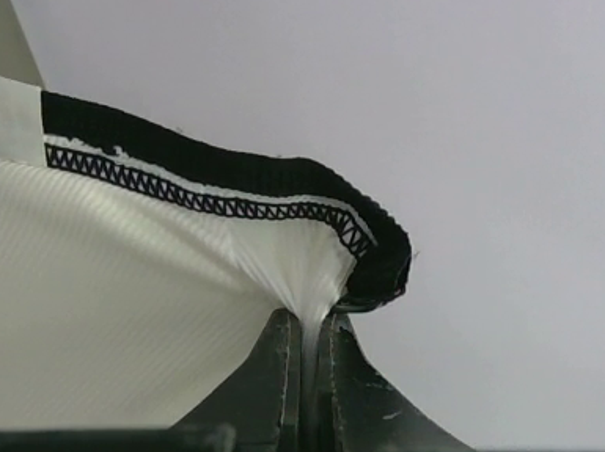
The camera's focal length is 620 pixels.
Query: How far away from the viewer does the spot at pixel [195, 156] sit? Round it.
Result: Approximately 15 cm.
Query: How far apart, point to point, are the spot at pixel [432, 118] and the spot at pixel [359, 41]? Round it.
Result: It comes to 13 cm.
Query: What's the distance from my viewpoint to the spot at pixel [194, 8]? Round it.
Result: Its depth is about 81 cm.
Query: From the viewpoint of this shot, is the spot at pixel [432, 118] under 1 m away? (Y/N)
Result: Y
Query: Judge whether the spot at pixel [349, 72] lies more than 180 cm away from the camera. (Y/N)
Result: N
